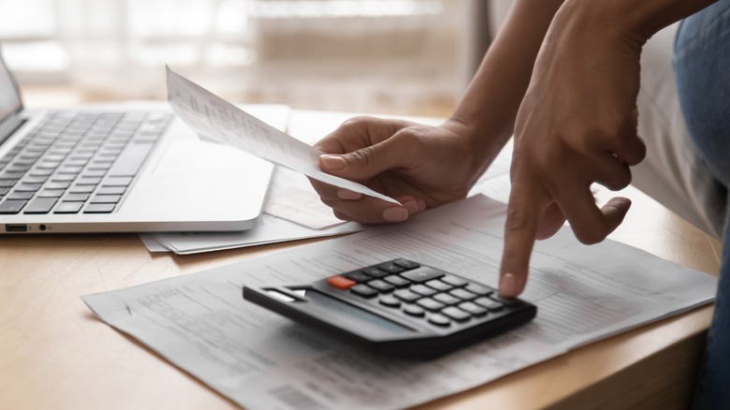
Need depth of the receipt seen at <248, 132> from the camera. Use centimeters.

About 67.7 cm.

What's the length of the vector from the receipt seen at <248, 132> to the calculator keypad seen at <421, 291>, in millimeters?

About 135 mm.

